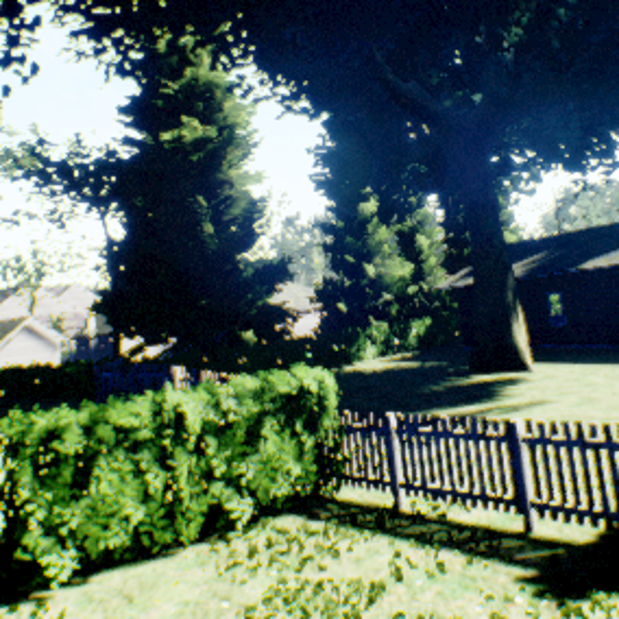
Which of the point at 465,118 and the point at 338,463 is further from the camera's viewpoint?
the point at 465,118

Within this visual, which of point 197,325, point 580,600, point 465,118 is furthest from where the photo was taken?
point 197,325

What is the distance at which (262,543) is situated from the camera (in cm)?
1090

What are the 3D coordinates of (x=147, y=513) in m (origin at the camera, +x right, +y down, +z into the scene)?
(-2.14, 2.66, 10.84)

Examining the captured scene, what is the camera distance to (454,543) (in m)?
9.44

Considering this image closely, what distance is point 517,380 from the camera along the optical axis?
24254mm

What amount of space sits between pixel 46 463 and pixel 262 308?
118 ft

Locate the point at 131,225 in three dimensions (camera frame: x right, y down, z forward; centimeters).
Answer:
(-1077, -556, 4491)

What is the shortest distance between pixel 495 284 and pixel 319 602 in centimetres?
2096

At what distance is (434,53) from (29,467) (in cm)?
2476

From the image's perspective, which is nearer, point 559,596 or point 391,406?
point 559,596

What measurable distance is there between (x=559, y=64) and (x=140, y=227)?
99.5ft

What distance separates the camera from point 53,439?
33.9ft

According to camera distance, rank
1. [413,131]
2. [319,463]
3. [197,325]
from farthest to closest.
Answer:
[197,325] > [413,131] > [319,463]

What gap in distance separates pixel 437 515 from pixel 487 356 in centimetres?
1772

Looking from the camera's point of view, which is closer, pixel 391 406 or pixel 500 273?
pixel 391 406

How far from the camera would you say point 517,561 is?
8.69 meters

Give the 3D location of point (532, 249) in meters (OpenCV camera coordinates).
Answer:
(12.47, -3.37, 37.60)

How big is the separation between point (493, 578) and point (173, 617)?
357 cm

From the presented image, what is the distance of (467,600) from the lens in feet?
25.9

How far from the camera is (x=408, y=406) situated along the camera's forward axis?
21866 mm

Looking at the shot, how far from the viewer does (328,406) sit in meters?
12.5

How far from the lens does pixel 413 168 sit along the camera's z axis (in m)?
38.4
